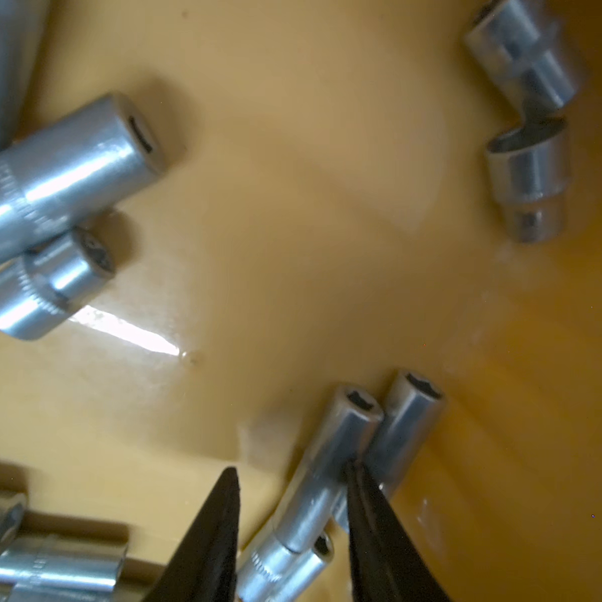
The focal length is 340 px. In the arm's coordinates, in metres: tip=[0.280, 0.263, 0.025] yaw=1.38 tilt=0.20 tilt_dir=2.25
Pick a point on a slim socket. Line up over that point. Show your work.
Slim socket: at (331, 459)
Spot straight below the gripper: (302, 486)
Error right in the picture ≈ 0.007 m
Error up in the picture ≈ 0.010 m
Picture right, in the arm's axes = (cos(yaw), sin(yaw)) = (cos(1.38), sin(1.38)) = (0.190, 0.982)
Picture up, in the arm's axes = (-sin(yaw), cos(yaw)) = (-0.982, 0.190)
Move = error right · picture right + error up · picture up = 0.007 · (0.190, 0.982) + 0.010 · (-0.982, 0.190) = (-0.008, 0.009) m
New position = tip + move = (0.280, 0.263) + (-0.008, 0.009) = (0.272, 0.272) m
Length of the move = √((-0.008)² + 0.009²) = 0.012 m
Lined up before moving (within 0.02 m)? 0.012 < 0.02, so yes
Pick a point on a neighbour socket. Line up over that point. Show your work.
Neighbour socket: at (405, 416)
Spot straight below the gripper: (302, 486)
Error right in the picture ≈ 0.028 m
Error up in the picture ≈ 0.021 m
Picture right, in the arm's axes = (cos(yaw), sin(yaw)) = (cos(1.38), sin(1.38)) = (0.190, 0.982)
Picture up, in the arm's axes = (-sin(yaw), cos(yaw)) = (-0.982, 0.190)
Move = error right · picture right + error up · picture up = 0.028 · (0.190, 0.982) + 0.021 · (-0.982, 0.190) = (-0.015, 0.031) m
New position = tip + move = (0.280, 0.263) + (-0.015, 0.031) = (0.265, 0.294) m
Length of the move = √((-0.015)² + 0.031²) = 0.034 m
Lined up before moving (within 0.02 m)? 0.034 ≥ 0.02, so no
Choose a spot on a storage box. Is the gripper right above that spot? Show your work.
Storage box: at (300, 208)
Spot straight below the gripper: (302, 486)
Error right in the picture ≈ 0.000 m
Error up in the picture ≈ 0.071 m
Picture right, in the arm's axes = (cos(yaw), sin(yaw)) = (cos(1.38), sin(1.38)) = (0.190, 0.982)
Picture up, in the arm's axes = (-sin(yaw), cos(yaw)) = (-0.982, 0.190)
Move = error right · picture right + error up · picture up = 0.000 · (0.190, 0.982) + 0.071 · (-0.982, 0.190) = (-0.070, 0.013) m
New position = tip + move = (0.280, 0.263) + (-0.070, 0.013) = (0.210, 0.276) m
Length of the move = √((-0.070)² + 0.013²) = 0.071 m
Lined up (within 0.02 m)? 0.071 ≥ 0.02, so no
